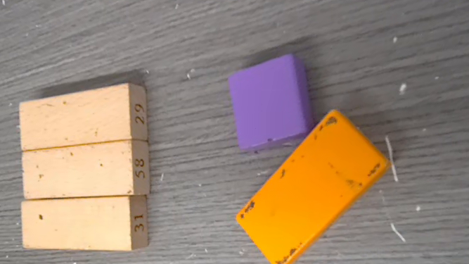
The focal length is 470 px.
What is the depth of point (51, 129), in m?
0.25
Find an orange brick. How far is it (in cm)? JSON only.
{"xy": [311, 186], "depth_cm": 18.3}
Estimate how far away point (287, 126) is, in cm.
18.6
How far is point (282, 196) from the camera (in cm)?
18.9
